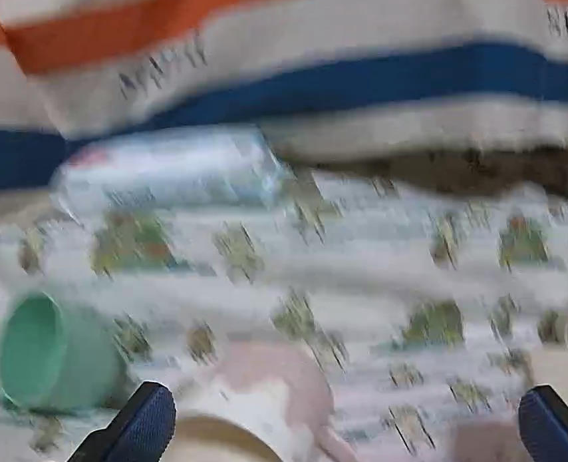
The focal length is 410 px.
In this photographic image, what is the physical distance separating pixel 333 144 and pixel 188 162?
164mm

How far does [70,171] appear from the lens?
339 millimetres

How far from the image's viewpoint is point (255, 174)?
14.04 inches

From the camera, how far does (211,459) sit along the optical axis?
0.676 feet

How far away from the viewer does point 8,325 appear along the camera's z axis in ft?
0.965

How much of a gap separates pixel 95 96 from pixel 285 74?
0.689ft

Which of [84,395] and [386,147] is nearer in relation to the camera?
[84,395]

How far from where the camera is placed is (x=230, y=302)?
0.368 metres

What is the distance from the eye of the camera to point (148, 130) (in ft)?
1.446

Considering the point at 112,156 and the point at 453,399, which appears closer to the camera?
the point at 453,399

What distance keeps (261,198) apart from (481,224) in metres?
0.223

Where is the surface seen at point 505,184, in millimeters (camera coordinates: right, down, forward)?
(306, -70, 510)

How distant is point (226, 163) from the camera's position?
352 mm

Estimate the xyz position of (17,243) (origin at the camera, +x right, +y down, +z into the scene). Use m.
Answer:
(-0.256, 0.006, 0.331)

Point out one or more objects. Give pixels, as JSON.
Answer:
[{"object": "green cup", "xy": [54, 349]}, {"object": "pink-and-white mug", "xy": [247, 443]}]

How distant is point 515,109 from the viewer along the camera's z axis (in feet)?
1.133

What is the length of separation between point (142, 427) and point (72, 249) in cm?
29.4
